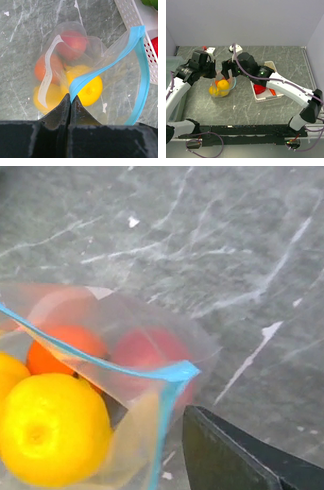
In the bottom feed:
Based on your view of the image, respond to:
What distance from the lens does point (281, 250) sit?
1.573ft

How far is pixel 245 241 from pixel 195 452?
376 mm

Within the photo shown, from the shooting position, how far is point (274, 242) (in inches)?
18.99

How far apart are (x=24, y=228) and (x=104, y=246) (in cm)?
9.5

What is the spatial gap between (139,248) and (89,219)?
66 mm

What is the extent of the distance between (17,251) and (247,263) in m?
0.24

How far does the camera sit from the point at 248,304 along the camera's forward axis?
46.1cm

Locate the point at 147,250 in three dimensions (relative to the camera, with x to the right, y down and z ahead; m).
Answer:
(-0.017, -0.079, 0.484)

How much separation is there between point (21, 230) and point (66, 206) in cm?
5.5

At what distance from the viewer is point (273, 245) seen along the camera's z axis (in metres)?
0.48

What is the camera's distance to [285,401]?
0.43 meters

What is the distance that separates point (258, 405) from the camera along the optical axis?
16.91 inches

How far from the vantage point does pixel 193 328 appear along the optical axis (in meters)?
0.45

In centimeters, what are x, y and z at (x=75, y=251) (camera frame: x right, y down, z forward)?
(-9.2, -8.1, 48.5)

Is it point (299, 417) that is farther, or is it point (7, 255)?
point (7, 255)

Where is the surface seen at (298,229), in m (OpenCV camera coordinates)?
(0.128, -0.095, 0.486)

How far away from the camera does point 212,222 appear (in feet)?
1.61

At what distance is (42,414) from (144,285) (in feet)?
0.74

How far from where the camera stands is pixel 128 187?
0.51 meters
